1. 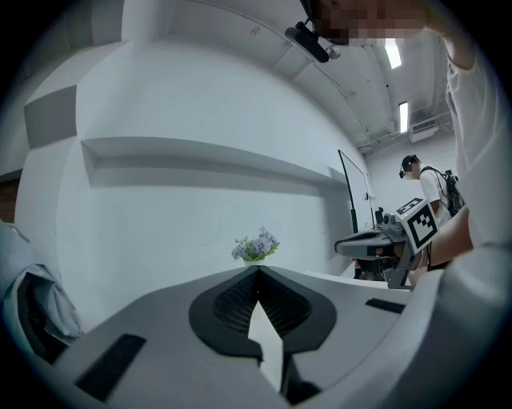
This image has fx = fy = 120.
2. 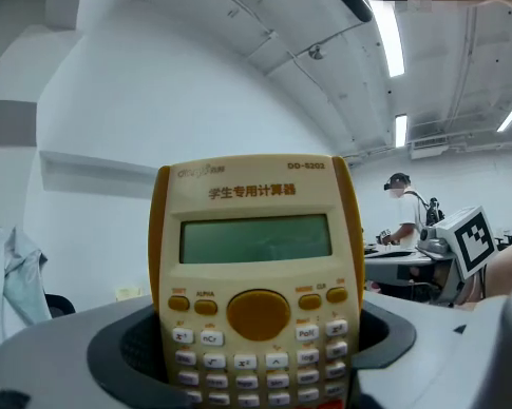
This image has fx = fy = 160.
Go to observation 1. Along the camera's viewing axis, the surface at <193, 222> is 0.532m out.
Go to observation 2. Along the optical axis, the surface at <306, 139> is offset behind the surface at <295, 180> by 2.365m.
